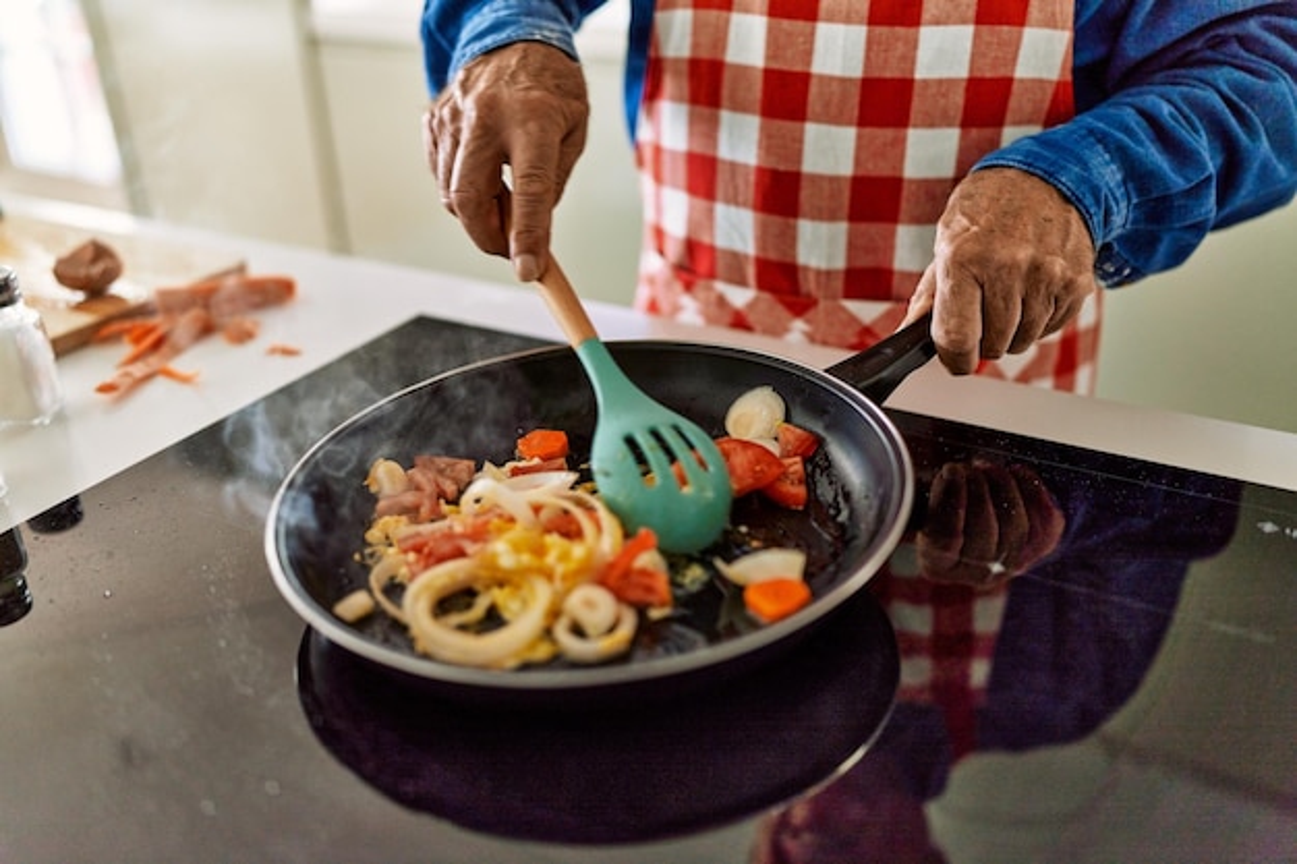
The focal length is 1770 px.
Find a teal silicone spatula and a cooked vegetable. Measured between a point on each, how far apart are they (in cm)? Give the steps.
Teal silicone spatula: pixel (643, 442), depth: about 78.9 cm
Cooked vegetable: pixel (763, 566), depth: about 74.5 cm
Difference in the image plane: about 7.3 cm
Depth difference = 78.9 - 74.5 = 4.4 cm
Distance = sqrt(difference in the image plane^2 + depth difference^2) = sqrt(7.3^2 + 4.4^2) = 8.5 cm
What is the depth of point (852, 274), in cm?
105.3
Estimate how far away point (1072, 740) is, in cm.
68.7
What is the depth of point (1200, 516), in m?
0.82
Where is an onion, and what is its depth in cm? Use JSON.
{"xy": [469, 643], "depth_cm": 69.3}
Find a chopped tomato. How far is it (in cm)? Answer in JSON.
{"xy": [635, 574], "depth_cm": 73.2}
